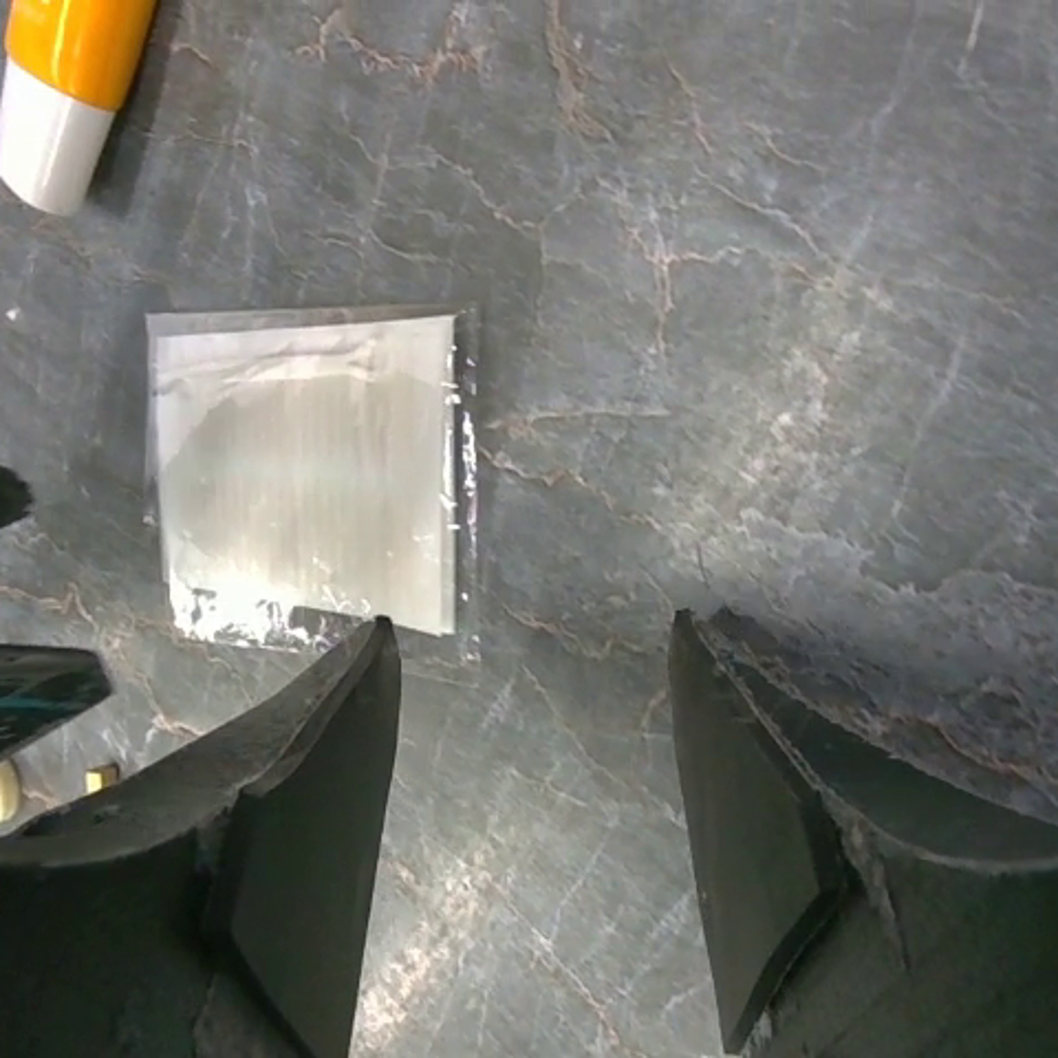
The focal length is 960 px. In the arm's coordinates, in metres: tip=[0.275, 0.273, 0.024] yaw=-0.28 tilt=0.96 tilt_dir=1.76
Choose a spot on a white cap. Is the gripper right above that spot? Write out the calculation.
White cap: pixel (51, 131)
Where the gripper would land: (590, 623)
Error right in the picture ≈ -0.132 m
Error up in the picture ≈ 0.104 m
Picture right, in the arm's axes = (cos(yaw), sin(yaw)) = (cos(-0.28), sin(-0.28)) = (0.961, -0.276)
Picture up, in the arm's axes = (-sin(yaw), cos(yaw)) = (0.276, 0.961)
Move = error right · picture right + error up · picture up = -0.132 · (0.961, -0.276) + 0.104 · (0.276, 0.961) = (-0.098, 0.136) m
Target = tip + move = (0.275, 0.273) + (-0.098, 0.136) = (0.177, 0.409) m
Distance to move = √((-0.098)² + 0.136²) = 0.168 m
Lined up (within 0.02 m)? 0.168 ≥ 0.02, so no
